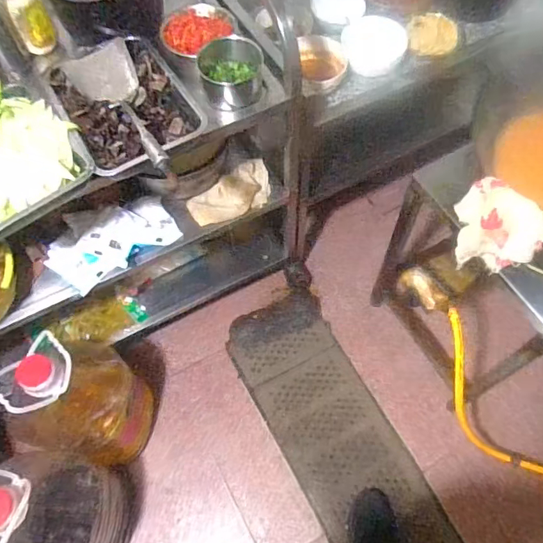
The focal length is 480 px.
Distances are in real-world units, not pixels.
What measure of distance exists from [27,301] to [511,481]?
1328mm

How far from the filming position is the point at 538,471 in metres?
1.288

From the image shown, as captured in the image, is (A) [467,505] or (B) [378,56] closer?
(B) [378,56]

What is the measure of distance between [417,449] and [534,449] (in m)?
0.342

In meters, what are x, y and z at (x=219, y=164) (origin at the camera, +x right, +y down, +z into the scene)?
(-0.126, -0.254, 1.181)

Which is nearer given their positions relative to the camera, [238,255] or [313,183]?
[313,183]

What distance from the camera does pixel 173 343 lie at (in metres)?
1.547

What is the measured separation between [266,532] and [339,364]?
0.526 meters

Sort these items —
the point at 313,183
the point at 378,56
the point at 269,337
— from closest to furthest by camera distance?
the point at 378,56 < the point at 313,183 < the point at 269,337

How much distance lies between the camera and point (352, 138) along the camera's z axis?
121.0 cm

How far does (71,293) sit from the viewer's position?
3.507 feet

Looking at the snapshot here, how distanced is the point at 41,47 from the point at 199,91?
347mm

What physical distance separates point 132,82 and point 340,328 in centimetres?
96.2

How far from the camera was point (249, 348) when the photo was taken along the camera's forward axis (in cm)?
154.7

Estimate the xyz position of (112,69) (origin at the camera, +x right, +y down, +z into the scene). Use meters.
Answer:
(-0.290, -0.368, 0.914)

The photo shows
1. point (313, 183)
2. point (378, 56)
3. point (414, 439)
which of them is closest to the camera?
point (378, 56)

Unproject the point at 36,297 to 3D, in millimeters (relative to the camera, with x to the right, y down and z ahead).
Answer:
(-524, 60, 1089)

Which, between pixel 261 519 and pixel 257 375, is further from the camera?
pixel 257 375

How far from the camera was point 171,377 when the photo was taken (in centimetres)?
148.5

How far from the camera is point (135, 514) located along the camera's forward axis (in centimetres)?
129.5

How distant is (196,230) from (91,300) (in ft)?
1.371

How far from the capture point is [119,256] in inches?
42.57

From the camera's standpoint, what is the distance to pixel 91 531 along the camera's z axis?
99.1 centimetres
